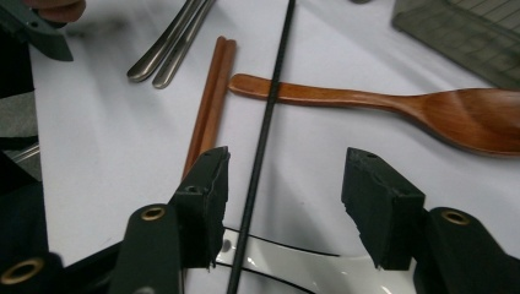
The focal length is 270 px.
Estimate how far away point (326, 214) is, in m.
0.13
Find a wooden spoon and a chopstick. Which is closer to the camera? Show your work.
Wooden spoon: pixel (471, 115), depth ~ 13.9 cm
Chopstick: pixel (214, 94), depth ~ 17.8 cm
Depths: 13.9 < 17.8
Closer: wooden spoon
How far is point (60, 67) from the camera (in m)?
0.24
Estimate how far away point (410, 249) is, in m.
0.07
